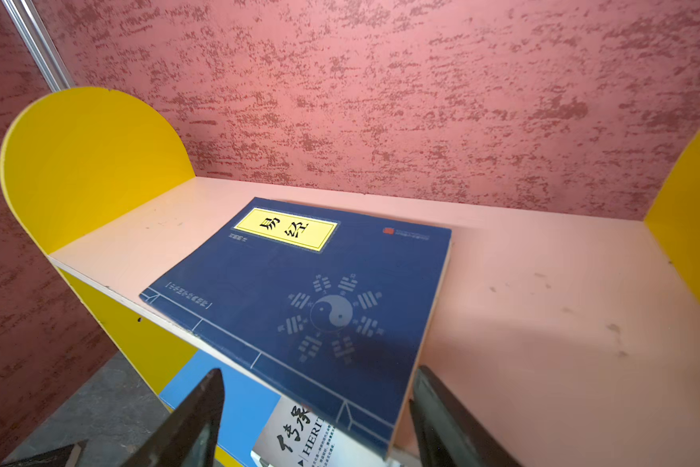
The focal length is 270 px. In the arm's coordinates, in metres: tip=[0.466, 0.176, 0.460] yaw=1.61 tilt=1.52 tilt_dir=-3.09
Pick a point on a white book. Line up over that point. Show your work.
White book: at (301, 448)
Where the gripper would land: (324, 426)
Gap right in the picture ≈ -0.047 m
Gap up in the picture ≈ 0.085 m, ignoring height (the point only appears below the landing spot because of the viewpoint)
Picture right, in the arm's axes = (cos(yaw), sin(yaw)) = (cos(1.61), sin(1.61)) = (-0.039, 0.999)
Picture up, in the arm's axes = (-sin(yaw), cos(yaw)) = (-0.999, -0.039)
Move = gap right * picture right + gap up * picture up = -0.047 * (-0.039, 0.999) + 0.085 * (-0.999, -0.039) = (-0.083, -0.050) m
Target = tip + move = (0.466, 0.176) + (-0.083, -0.050) = (0.383, 0.126) m
Distance to move = sqrt((-0.083)^2 + (-0.050)^2) = 0.097 m
Lined up to begin with (within 0.02 m)? 0.097 >= 0.02, so no
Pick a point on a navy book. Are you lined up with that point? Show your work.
Navy book: at (306, 290)
Where the gripper would land: (324, 426)
Gap right in the picture ≈ -0.008 m
Gap up in the picture ≈ 0.070 m
Picture right, in the arm's axes = (cos(yaw), sin(yaw)) = (cos(1.61), sin(1.61)) = (-0.039, 0.999)
Picture up, in the arm's axes = (-sin(yaw), cos(yaw)) = (-0.999, -0.039)
Move = gap right * picture right + gap up * picture up = -0.008 * (-0.039, 0.999) + 0.070 * (-0.999, -0.039) = (-0.070, -0.011) m
Target = tip + move = (0.466, 0.176) + (-0.070, -0.011) = (0.396, 0.165) m
Distance to move = sqrt((-0.070)^2 + (-0.011)^2) = 0.071 m
Lined up (within 0.02 m)? 0.071 >= 0.02, so no
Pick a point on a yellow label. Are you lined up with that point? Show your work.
Yellow label: at (306, 232)
Where the gripper would land: (324, 426)
Gap right in the picture ≈ -0.009 m
Gap up in the picture ≈ 0.126 m
Picture right, in the arm's axes = (cos(yaw), sin(yaw)) = (cos(1.61), sin(1.61)) = (-0.039, 0.999)
Picture up, in the arm's axes = (-sin(yaw), cos(yaw)) = (-0.999, -0.039)
Move = gap right * picture right + gap up * picture up = -0.009 * (-0.039, 0.999) + 0.126 * (-0.999, -0.039) = (-0.126, -0.014) m
Target = tip + move = (0.466, 0.176) + (-0.126, -0.014) = (0.340, 0.162) m
Distance to move = sqrt((-0.126)^2 + (-0.014)^2) = 0.127 m
Lined up (within 0.02 m)? 0.127 >= 0.02, so no
